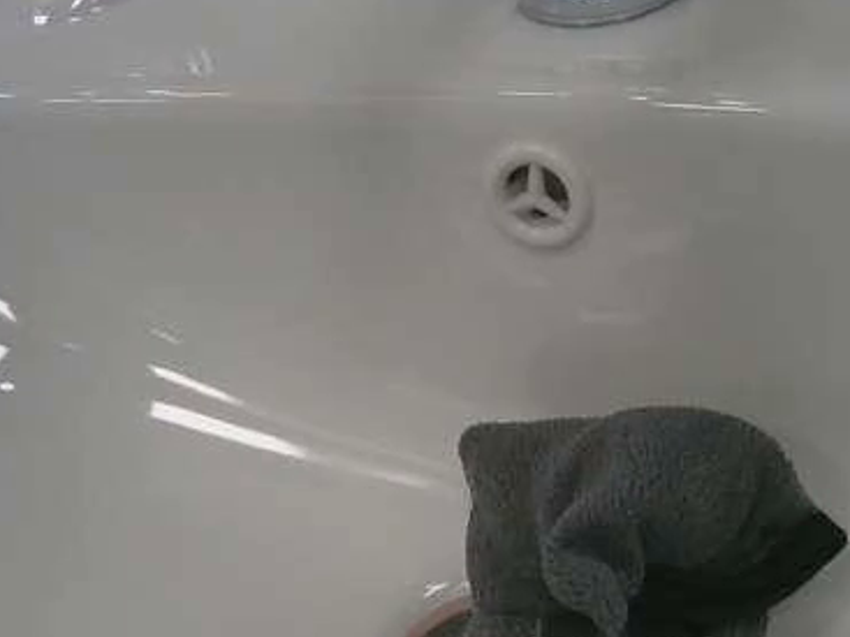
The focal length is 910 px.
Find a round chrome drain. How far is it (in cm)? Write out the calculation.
Location: (538, 193)
Opposite edges: (539, 147), (539, 246)
Span in the image = 246 − 147 = 99 px
True span ≈ 2.6 cm
Depth = focal length × true span / span in the image = 910 × 2.6 / 99 = 23.9 cm
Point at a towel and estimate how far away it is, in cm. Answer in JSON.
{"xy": [605, 554], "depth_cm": 18.2}
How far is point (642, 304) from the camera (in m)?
0.24
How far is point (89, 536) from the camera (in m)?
0.31
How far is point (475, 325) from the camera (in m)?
0.27
